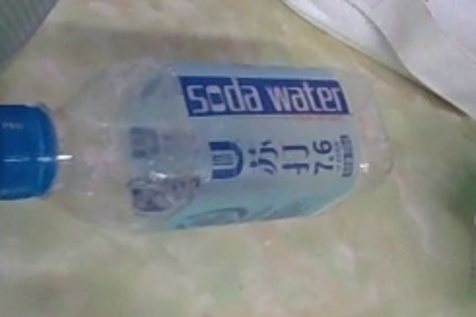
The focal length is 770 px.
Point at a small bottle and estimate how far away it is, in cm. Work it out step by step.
Location: (166, 144)
Edges: (184, 63), (184, 226)
Span in pixels = 226 - 63 = 163 px
Actual span ≈ 6.1 cm
Distance = focal length * actual span / span in pixels = 770 * 6.1 / 163 = 28.8 cm
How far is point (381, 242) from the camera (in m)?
0.371
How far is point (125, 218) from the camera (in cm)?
28.2
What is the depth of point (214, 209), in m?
0.284
